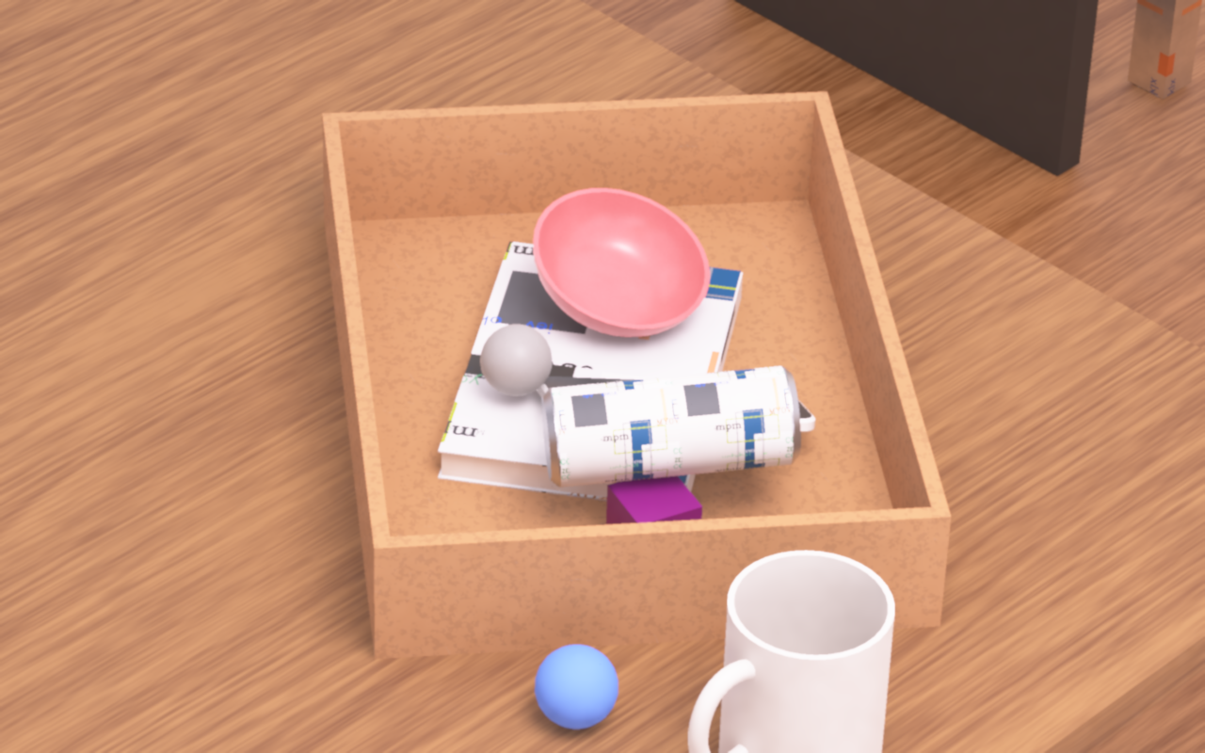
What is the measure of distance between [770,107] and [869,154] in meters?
1.283

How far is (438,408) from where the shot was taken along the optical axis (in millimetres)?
2356

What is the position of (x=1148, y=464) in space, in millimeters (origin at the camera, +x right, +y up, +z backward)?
(305, -49, -2339)

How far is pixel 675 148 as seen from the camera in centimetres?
249.4

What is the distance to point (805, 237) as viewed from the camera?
2.498m

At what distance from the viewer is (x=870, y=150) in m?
3.765

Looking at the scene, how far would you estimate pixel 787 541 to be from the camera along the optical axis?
217.5 cm

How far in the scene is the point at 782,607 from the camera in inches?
83.84

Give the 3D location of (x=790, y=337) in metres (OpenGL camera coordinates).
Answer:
(0.108, 0.023, -2.418)

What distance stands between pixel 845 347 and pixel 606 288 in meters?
0.142

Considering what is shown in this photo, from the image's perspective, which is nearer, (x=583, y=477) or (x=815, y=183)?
(x=583, y=477)

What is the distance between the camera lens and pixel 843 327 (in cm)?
242.7

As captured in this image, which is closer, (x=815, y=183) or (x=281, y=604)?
(x=281, y=604)

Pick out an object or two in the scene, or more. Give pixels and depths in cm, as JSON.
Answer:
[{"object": "can", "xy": [671, 426], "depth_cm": 221.8}, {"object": "ball", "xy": [576, 686], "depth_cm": 212.4}]

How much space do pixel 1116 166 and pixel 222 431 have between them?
5.193 ft

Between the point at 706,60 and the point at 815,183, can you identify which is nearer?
the point at 815,183

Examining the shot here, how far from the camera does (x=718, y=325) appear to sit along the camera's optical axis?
2393 mm

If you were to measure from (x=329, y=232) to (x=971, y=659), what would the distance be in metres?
0.491
